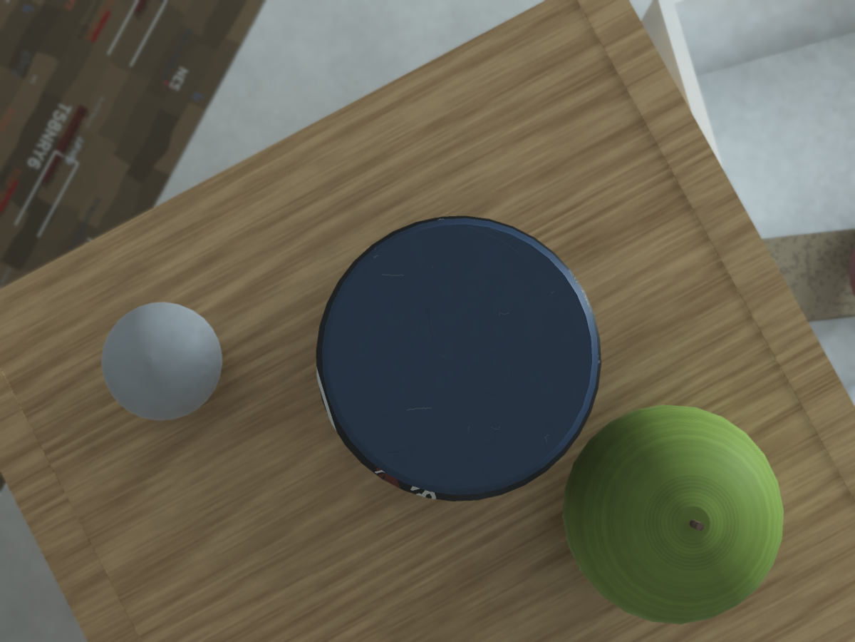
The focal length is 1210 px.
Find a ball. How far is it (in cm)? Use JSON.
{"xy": [162, 361], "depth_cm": 41.8}
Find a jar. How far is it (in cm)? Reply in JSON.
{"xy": [458, 358], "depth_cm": 34.5}
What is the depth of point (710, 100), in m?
0.88
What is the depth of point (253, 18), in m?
1.69
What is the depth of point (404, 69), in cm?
88.1
